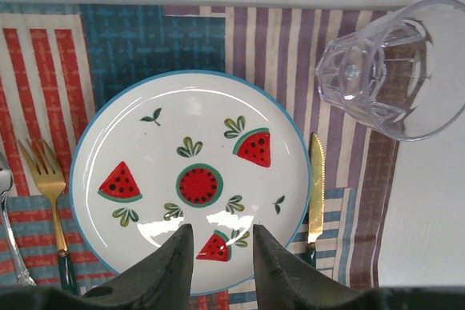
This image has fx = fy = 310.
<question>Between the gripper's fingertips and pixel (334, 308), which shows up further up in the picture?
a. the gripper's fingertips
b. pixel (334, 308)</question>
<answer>a</answer>
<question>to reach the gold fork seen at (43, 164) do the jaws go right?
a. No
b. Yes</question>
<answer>a</answer>
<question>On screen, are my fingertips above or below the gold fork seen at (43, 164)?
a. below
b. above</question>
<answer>a</answer>
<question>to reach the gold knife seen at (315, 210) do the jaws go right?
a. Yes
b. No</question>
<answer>a</answer>
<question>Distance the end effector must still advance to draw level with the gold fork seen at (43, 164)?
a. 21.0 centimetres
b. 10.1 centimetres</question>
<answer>b</answer>
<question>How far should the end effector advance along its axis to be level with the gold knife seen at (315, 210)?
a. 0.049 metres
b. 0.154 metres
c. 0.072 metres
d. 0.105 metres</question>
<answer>d</answer>
